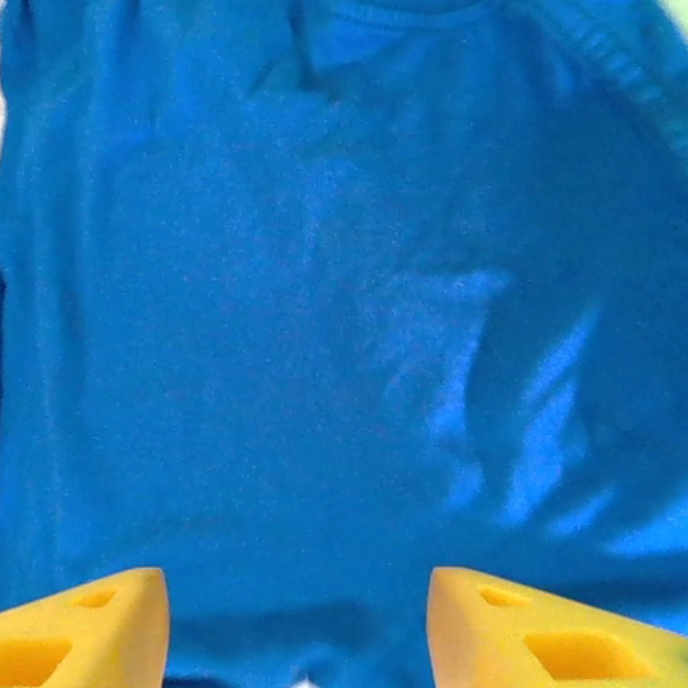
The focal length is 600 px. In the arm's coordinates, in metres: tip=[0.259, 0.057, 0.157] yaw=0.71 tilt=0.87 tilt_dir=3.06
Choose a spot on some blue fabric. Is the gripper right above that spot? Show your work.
Blue fabric: pixel (329, 300)
Going straight down, the gripper lands at: (559, 517)
Error right in the picture ≈ -0.090 m
Error up in the picture ≈ 0.088 m
Picture right, in the arm's axes = (cos(yaw), sin(yaw)) = (cos(0.71), sin(0.71)) = (0.758, 0.652)
Picture up, in the arm's axes = (-sin(yaw), cos(yaw)) = (-0.652, 0.758)
Move = error right × picture right + error up × picture up = -0.090 × (0.758, 0.652) + 0.088 × (-0.652, 0.758) = (-0.126, 0.008) m
Target = tip + move = (0.259, 0.057) + (-0.126, 0.008) = (0.133, 0.065) m
Length of the move = √((-0.126)² + 0.008²) = 0.126 m
Lined up (within 0.02 m)? 0.126 ≥ 0.02, so no
